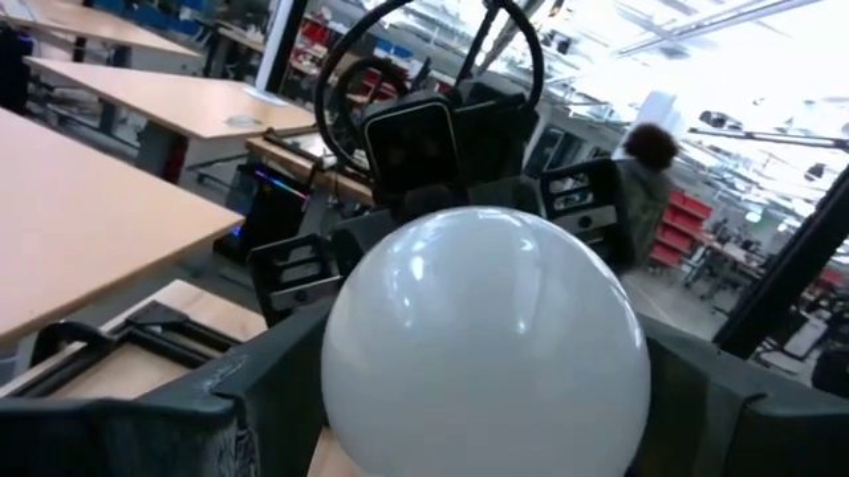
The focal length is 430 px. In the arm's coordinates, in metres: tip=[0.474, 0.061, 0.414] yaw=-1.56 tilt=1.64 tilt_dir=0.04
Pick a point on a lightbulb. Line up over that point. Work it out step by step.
Lightbulb: pixel (484, 357)
Spot straight below the gripper: below the picture
Gap right in the picture ≈ -0.004 m
Gap up in the picture ≈ -0.035 m (measured parallel to the ground, though from here the point appears above the landing spot)
Picture right, in the arm's axes = (cos(yaw), sin(yaw)) = (cos(-1.56), sin(-1.56)) = (0.011, -1.000)
Picture up, in the arm's axes = (-sin(yaw), cos(yaw)) = (1.000, 0.011)
Move = gap right × picture right + gap up × picture up = -0.004 × (0.011, -1.000) + (-0.035) × (1.000, 0.011) = (-0.035, 0.004) m
New position = tip + move = (0.474, 0.061) + (-0.035, 0.004) = (0.439, 0.065) m
Length of the move = √((-0.035)² + 0.004²) = 0.035 m
Lined up to begin with (within 0.02 m)? 0.035 ≥ 0.02, so no
